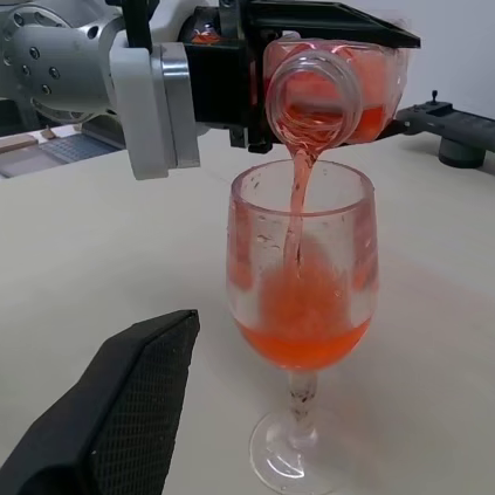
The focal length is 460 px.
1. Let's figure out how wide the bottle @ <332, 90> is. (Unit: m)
0.041
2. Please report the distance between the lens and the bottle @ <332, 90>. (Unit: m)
0.175
